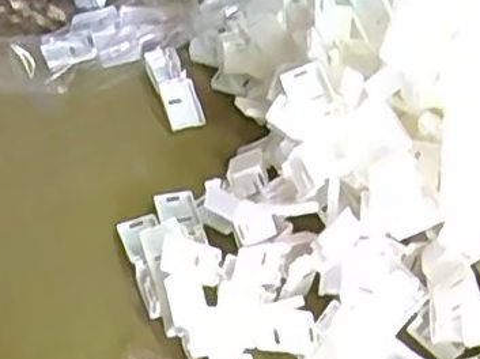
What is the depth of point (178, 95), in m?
0.454
